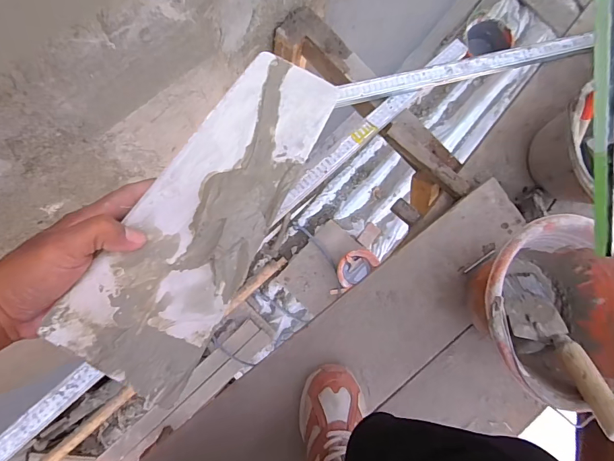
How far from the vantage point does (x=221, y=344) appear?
239.8cm

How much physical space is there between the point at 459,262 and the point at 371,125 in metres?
0.310

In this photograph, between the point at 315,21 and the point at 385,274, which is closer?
the point at 385,274

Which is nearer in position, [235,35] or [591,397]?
[591,397]

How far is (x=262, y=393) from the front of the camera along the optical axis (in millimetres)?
614

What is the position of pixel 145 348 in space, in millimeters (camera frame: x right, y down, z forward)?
(-120, 87, 276)

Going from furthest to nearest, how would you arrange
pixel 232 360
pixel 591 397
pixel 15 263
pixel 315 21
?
pixel 232 360 > pixel 315 21 > pixel 591 397 > pixel 15 263

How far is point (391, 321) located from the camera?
0.658 metres

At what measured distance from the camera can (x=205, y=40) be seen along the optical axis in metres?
0.627

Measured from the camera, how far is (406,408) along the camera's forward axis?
64.2cm

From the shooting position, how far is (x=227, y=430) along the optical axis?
1.995 feet

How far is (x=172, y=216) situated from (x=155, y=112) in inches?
18.12

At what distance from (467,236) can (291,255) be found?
1819 millimetres

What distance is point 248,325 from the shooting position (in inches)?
96.00

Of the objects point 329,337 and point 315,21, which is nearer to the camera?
point 329,337

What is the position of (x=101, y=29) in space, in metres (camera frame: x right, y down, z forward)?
(-0.252, -0.246, 0.458)

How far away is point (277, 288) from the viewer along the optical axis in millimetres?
2470

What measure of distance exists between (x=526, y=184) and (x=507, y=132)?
114 mm

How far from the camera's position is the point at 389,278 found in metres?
0.661

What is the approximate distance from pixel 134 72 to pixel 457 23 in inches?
98.67

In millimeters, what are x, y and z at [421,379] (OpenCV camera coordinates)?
(200, 260, 653)

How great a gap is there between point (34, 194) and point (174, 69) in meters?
0.309

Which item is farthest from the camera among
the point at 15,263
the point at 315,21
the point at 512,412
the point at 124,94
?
the point at 315,21
